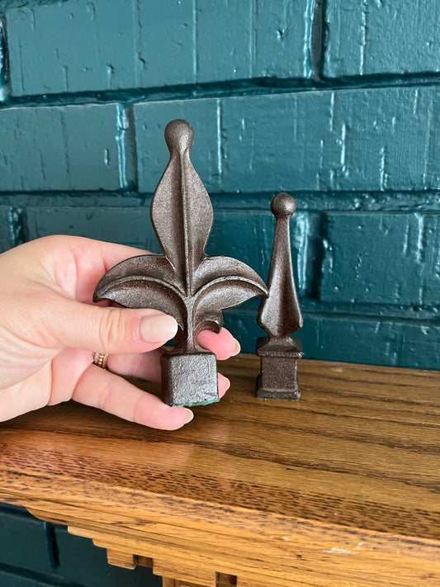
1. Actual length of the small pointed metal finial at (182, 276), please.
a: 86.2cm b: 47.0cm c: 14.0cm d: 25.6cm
c: 14.0cm
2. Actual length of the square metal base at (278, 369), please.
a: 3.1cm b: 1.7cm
a: 3.1cm
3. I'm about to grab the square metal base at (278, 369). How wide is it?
1.9cm
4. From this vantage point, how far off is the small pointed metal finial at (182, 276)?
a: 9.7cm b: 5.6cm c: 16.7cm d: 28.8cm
d: 28.8cm
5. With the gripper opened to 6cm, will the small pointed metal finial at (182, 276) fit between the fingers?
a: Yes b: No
b: No
